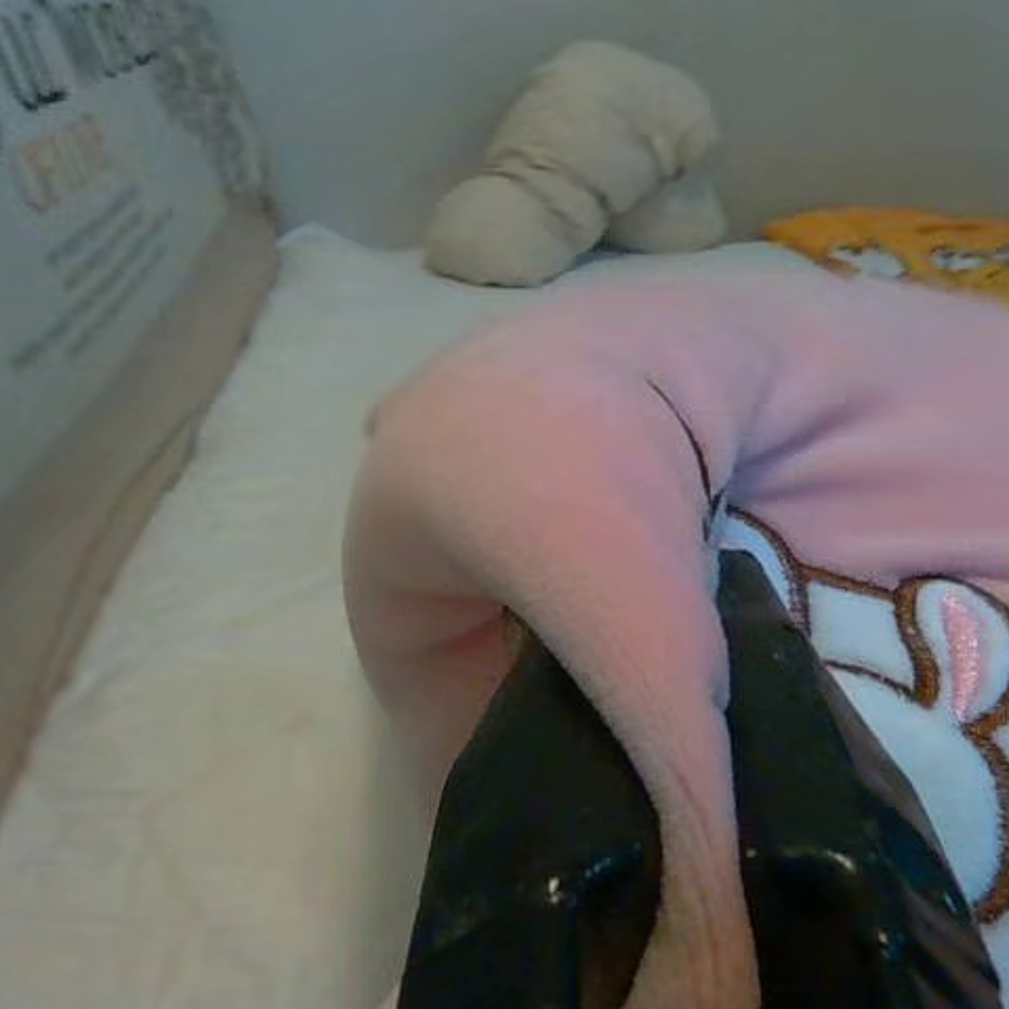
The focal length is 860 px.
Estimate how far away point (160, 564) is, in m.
0.552
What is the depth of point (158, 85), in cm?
84.5
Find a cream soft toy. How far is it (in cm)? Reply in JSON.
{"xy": [577, 179], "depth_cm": 107.8}
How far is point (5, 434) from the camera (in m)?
0.503
